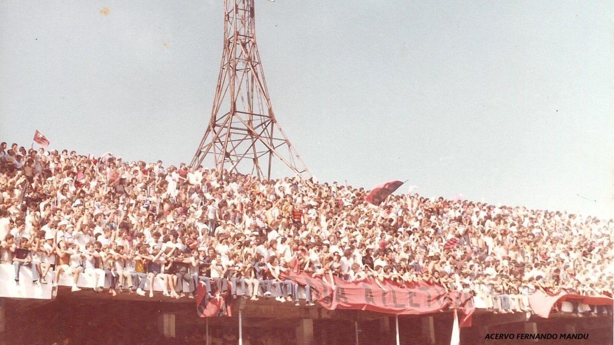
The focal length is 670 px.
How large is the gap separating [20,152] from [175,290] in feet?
21.6

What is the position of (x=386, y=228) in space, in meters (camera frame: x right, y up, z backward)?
(2.75, -1.94, -23.11)

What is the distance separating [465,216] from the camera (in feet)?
87.1

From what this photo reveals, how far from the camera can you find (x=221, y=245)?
16594mm

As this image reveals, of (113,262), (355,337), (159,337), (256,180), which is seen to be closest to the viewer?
(113,262)

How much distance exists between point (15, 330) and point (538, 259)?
16.8 m

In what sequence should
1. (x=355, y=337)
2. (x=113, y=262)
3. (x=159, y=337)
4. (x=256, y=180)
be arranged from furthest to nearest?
1. (x=256, y=180)
2. (x=355, y=337)
3. (x=159, y=337)
4. (x=113, y=262)

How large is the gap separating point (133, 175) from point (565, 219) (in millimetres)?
17908

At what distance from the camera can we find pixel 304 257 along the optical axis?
17.9 m

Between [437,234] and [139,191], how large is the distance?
10674mm

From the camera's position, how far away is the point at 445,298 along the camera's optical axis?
19.2 metres

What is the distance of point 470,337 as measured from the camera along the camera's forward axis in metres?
22.0

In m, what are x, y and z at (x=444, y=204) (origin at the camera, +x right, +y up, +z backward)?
(5.68, -1.34, -27.53)

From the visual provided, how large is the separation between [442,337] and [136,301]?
9.80m

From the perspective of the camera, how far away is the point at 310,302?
17.1m

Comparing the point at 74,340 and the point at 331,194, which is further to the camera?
the point at 331,194

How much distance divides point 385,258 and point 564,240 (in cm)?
915

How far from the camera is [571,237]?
84.8 feet

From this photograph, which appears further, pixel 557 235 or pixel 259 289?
pixel 557 235

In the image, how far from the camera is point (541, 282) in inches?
821

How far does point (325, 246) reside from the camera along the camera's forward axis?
1886 cm

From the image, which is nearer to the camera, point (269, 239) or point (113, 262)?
point (113, 262)

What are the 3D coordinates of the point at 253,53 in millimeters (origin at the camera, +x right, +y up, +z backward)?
(-2406, 5411, -30250)
